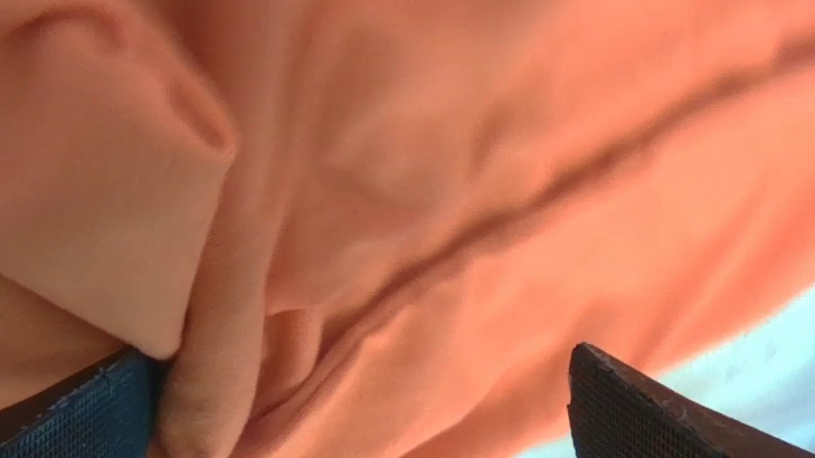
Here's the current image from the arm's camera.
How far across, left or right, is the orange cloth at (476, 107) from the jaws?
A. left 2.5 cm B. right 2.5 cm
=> B
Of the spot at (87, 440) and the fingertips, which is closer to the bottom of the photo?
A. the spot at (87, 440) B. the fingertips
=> A
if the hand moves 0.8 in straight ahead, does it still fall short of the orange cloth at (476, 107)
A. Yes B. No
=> A
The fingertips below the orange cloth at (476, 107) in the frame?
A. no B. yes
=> B
